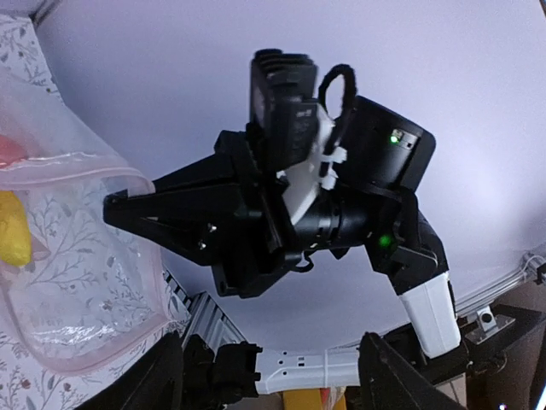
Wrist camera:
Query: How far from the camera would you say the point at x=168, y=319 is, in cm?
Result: 47.1 cm.
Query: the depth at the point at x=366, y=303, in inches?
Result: 23.9 in.
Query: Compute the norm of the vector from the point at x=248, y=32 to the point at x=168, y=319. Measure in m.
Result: 0.510 m.
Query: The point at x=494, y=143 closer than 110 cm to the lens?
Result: Yes.
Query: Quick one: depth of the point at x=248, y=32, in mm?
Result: 418 mm.
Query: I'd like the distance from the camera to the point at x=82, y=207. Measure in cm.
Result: 39.7 cm.
